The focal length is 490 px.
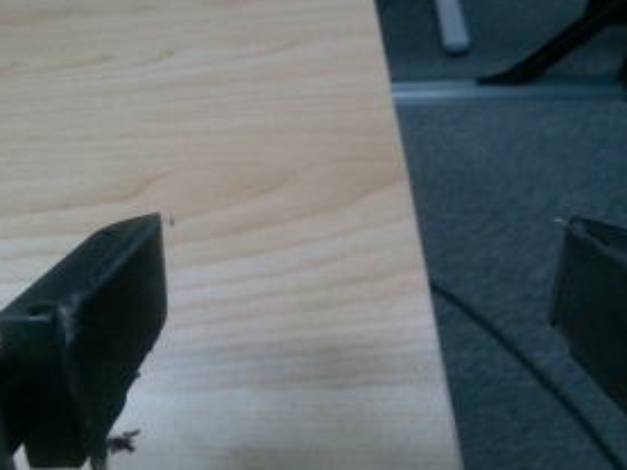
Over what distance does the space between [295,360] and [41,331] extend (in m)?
0.08

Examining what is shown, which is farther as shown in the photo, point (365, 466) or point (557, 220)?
point (557, 220)

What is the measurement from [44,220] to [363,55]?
6.37 inches

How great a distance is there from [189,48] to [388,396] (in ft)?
0.68

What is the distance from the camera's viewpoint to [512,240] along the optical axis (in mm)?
918

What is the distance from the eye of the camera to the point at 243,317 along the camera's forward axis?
0.15m

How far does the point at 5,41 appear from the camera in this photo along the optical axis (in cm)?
27.7

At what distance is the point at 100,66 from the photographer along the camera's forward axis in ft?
0.82

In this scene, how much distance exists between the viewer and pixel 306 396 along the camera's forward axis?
0.424 feet

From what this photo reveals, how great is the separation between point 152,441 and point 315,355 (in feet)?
0.15

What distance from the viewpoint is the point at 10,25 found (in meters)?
0.29

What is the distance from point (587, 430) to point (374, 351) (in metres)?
0.70

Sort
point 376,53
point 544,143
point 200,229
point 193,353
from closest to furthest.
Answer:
point 193,353
point 200,229
point 376,53
point 544,143

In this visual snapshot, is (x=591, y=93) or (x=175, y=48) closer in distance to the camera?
(x=175, y=48)

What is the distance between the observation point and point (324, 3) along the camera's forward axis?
28.3 cm

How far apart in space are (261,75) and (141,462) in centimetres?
17.5

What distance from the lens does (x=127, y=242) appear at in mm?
82

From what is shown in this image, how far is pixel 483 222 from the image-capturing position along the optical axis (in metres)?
0.95

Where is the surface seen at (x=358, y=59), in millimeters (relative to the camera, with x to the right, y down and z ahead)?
(22, -86, 238)

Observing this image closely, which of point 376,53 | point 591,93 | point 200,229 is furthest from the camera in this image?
point 591,93

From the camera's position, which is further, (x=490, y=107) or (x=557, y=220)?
(x=490, y=107)

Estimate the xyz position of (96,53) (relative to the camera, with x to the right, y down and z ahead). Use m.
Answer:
(-0.117, -0.098, 0.259)

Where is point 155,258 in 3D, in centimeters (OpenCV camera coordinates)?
(-2.9, 0.4, 9.1)
